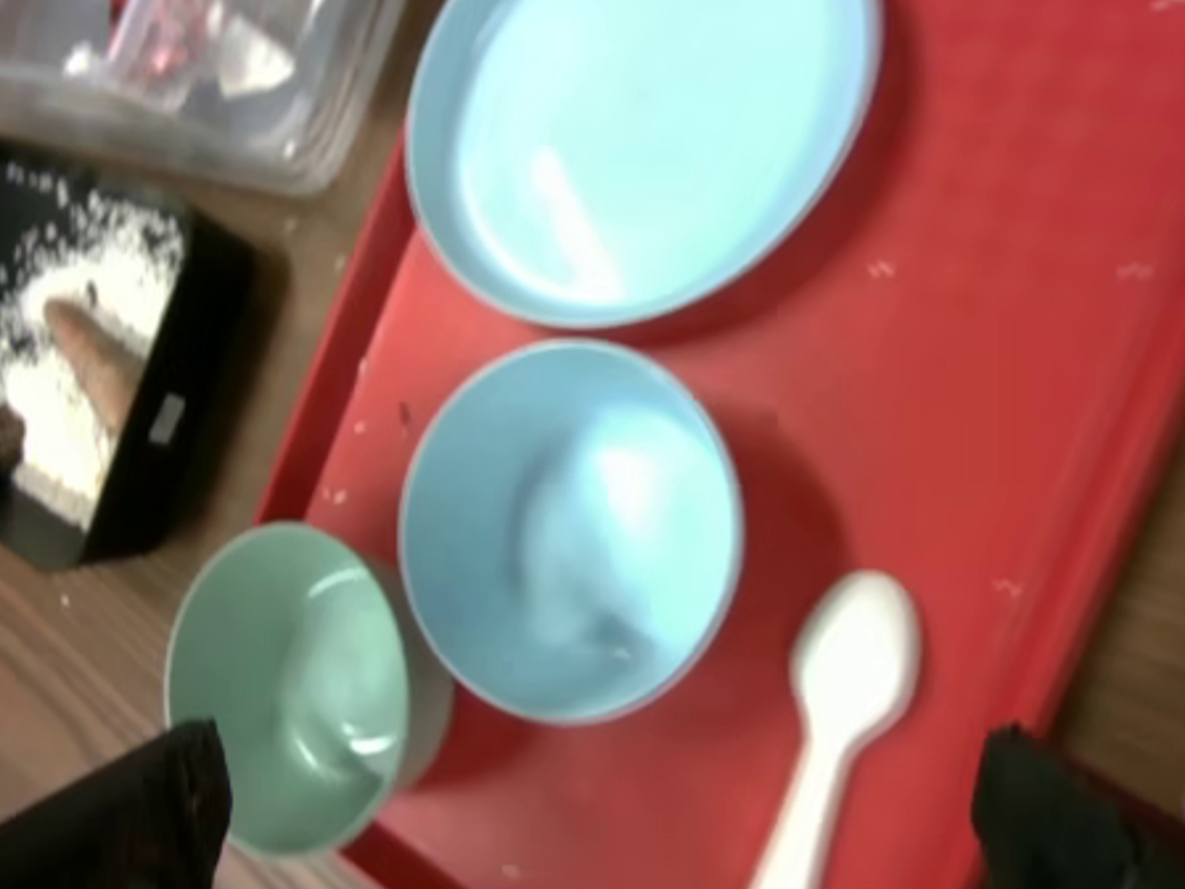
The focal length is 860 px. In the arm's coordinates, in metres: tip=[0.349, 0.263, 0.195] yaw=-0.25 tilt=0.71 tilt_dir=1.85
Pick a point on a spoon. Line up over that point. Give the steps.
Spoon: at (837, 718)
Spot straight below the gripper: (845, 656)
Offset right in the picture ≈ -0.002 m
Offset up in the picture ≈ -0.019 m
Picture right, in the arm's axes = (cos(yaw), sin(yaw)) = (cos(-0.25), sin(-0.25)) = (0.969, -0.247)
Picture up, in the arm's axes = (-sin(yaw), cos(yaw)) = (0.247, 0.969)
Move = offset right × picture right + offset up × picture up = -0.002 × (0.969, -0.247) + (-0.019) × (0.247, 0.969) = (-0.007, -0.018) m
New position = tip + move = (0.349, 0.263) + (-0.007, -0.018) = (0.342, 0.245) m
Length of the move = √((-0.007)² + (-0.018)²) = 0.019 m
Lined up to begin with (within 0.02 m)? 0.019 < 0.02, so yes
